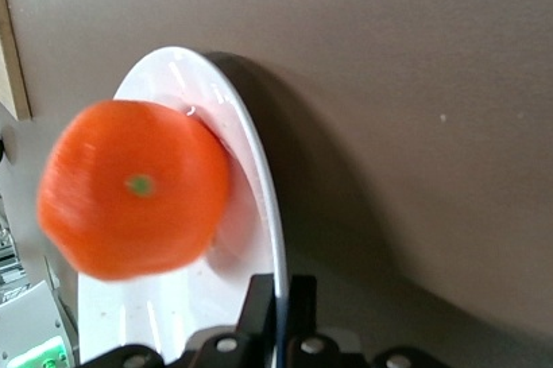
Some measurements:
Query: Which half of the picture (right or left) would you mask so that the orange at (135, 177) stays visible? Return JSON.
Result: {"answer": "right"}
Query: Would a gripper entering from the left border of the photo reach the plate at (157, 312) sooner than one entering from the right border? Return JSON.
Result: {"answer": "yes"}
